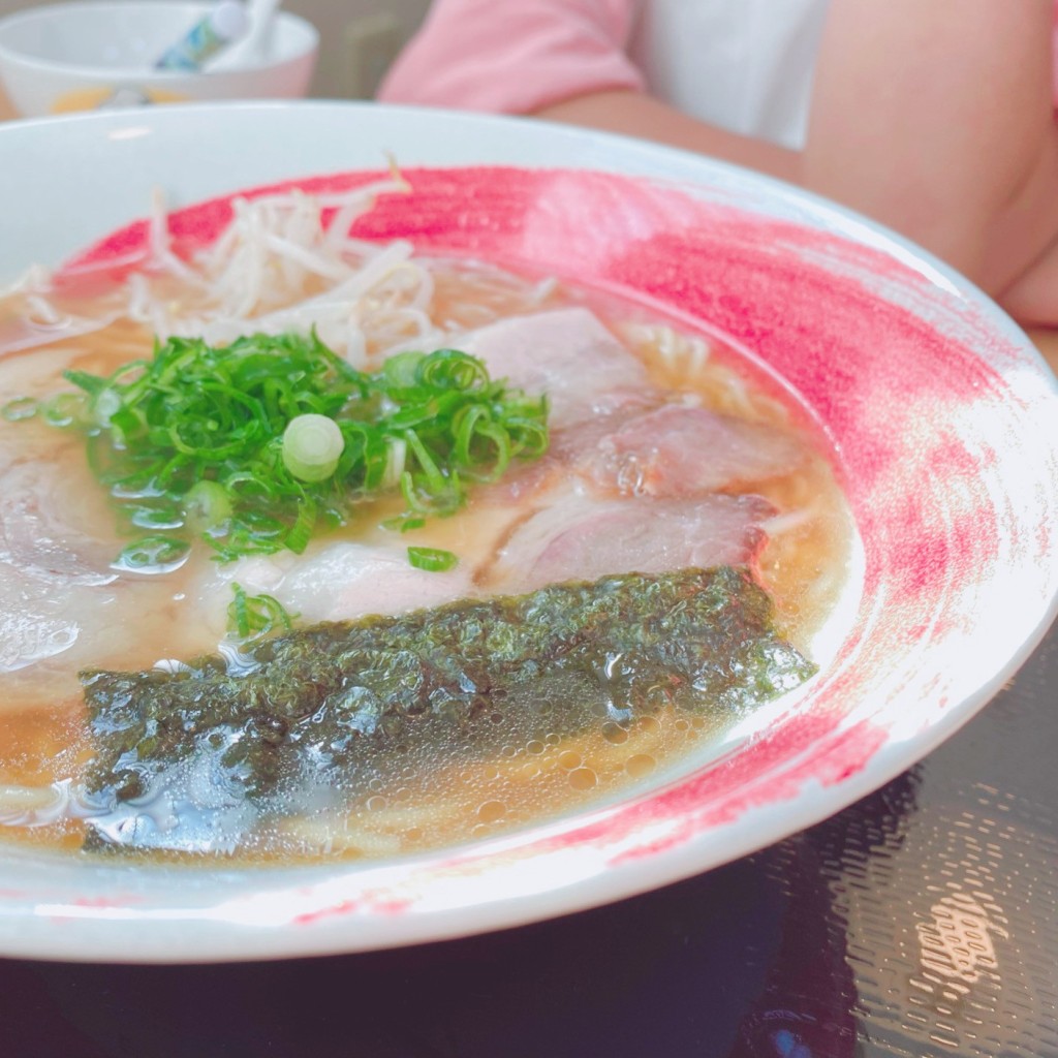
Between point (658, 590) and the nori seaweed sheet at (425, 693), the distance is 4 centimetres.
Of the two, point (367, 403) and the nori seaweed sheet at (425, 693), the farther is point (367, 403).
Point (207, 403) is at a depth of 25 centimetres.
Point (658, 590) is at a depth of 22 centimetres.
The distance of point (367, 403) from point (207, 403) is about 3 centimetres.
From the lens, point (6, 471) is about 25 centimetres away.
